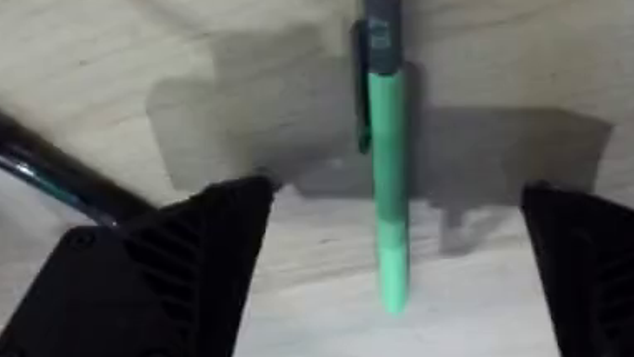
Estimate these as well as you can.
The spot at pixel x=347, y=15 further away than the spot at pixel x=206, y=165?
no
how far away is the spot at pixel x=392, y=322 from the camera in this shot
25.5 cm
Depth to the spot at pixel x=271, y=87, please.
18.2 cm
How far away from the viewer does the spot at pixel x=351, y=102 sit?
18.1 cm
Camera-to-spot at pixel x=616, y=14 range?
15.1 cm
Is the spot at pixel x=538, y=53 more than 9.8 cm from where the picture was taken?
yes
